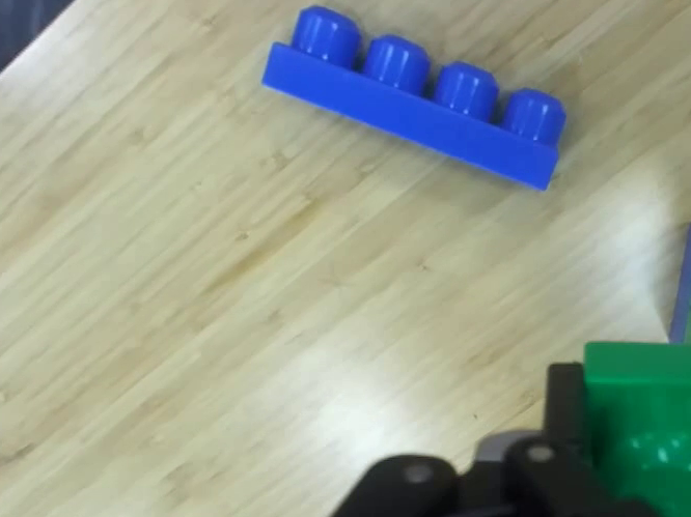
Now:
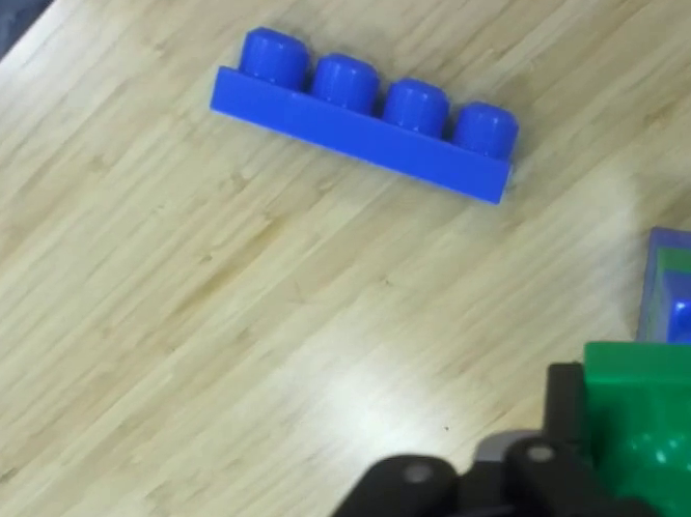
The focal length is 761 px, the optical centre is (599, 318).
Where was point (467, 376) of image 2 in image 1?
[498, 365]
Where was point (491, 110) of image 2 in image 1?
[541, 97]
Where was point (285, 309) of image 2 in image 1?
[319, 290]
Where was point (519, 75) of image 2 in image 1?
[568, 64]
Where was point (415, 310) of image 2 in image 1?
[450, 296]
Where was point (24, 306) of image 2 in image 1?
[52, 279]
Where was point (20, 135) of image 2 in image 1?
[60, 105]
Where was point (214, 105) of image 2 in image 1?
[265, 80]
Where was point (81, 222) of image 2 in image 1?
[116, 195]
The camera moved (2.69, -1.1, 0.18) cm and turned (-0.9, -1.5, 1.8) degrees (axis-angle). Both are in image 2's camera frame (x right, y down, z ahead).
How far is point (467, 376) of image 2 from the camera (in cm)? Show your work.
In image 1: (498, 365)
Lens distortion: small
Corrected for the turn = (498, 365) rotated by (0.9, 1.5, -1.8) degrees = (520, 356)
Disparity in x = 520 - 467 = 53 px
Pixels from centre = 520 - 599 = -79 px
Depth = (focal length * move right - pixels from centre * move ahead) / disparity = (761 * 2.69 - (-79) * 0.18) / 53 = (2047.09 - (-14.22)) / 53 = 2061.31 / 53 = 38.9 cm
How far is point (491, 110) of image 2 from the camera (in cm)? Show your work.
In image 1: (541, 97)
Lens distortion: small
Corrected for the turn = (541, 97) rotated by (0.9, 1.5, -1.8) degrees = (554, 86)
Disparity in x = 554 - 491 = 63 px
Pixels from centre = 554 - 599 = -45 px
Depth = (focal length * move right - pixels from centre * move ahead) / disparity = (761 * 2.69 - (-45) * 0.18) / 63 = (2047.09 - (-8.1)) / 63 = 2055.19 / 63 = 32.6 cm
